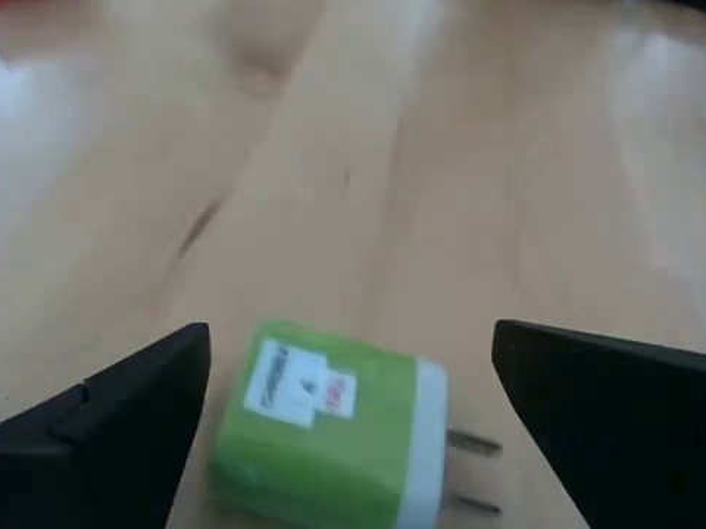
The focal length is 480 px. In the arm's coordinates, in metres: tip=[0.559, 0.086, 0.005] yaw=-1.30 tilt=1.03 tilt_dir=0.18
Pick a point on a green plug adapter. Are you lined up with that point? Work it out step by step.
Green plug adapter: at (327, 426)
Where the gripper would land if lowered straight down: (345, 375)
Offset right in the picture ≈ -0.010 m
Offset up in the picture ≈ -0.025 m
Picture right, in the arm's axes = (cos(yaw), sin(yaw)) = (cos(-1.30), sin(-1.30)) = (0.267, -0.964)
Picture up, in the arm's axes = (-sin(yaw), cos(yaw)) = (0.964, 0.267)
Move = offset right × picture right + offset up × picture up = -0.010 × (0.267, -0.964) + (-0.025) × (0.964, 0.267) = (-0.027, 0.003) m
Goal = tip + move = (0.559, 0.086) + (-0.027, 0.003) = (0.532, 0.089) m
Length of the move = √((-0.027)² + 0.003²) = 0.027 m
Lined up (within 0.02 m)? 0.027 ≥ 0.02, so no
